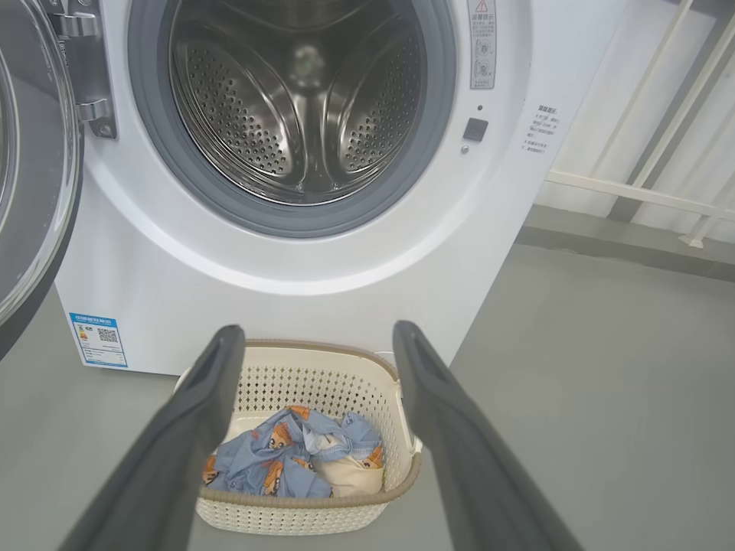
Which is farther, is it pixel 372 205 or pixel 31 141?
pixel 372 205

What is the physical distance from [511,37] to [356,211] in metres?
0.231

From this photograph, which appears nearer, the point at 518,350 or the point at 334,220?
the point at 334,220

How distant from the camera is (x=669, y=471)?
2.199ft

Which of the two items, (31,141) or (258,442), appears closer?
(31,141)

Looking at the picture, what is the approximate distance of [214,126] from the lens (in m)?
0.407

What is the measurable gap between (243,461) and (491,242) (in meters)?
0.400

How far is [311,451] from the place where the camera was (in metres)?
0.469

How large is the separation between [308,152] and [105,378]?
46.7cm

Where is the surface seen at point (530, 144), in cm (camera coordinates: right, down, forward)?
(17.2, -13.9, 41.5)

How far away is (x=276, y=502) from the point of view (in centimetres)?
35.5

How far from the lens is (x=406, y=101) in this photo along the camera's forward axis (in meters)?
0.395

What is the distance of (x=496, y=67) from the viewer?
0.380 metres

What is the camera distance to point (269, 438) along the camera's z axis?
1.586 feet

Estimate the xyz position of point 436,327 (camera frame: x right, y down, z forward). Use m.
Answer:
(0.097, 0.075, 0.554)

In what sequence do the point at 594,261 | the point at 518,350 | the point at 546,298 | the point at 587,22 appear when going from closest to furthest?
the point at 587,22, the point at 518,350, the point at 546,298, the point at 594,261

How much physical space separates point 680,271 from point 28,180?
177.1cm

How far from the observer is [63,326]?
0.601 meters

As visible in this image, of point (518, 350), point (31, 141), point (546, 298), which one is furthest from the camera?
point (546, 298)

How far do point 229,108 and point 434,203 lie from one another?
261 millimetres

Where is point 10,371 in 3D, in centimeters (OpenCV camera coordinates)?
(-54.1, 14.8, 51.2)

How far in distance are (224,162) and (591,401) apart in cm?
78.4

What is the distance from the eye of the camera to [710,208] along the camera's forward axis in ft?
4.444
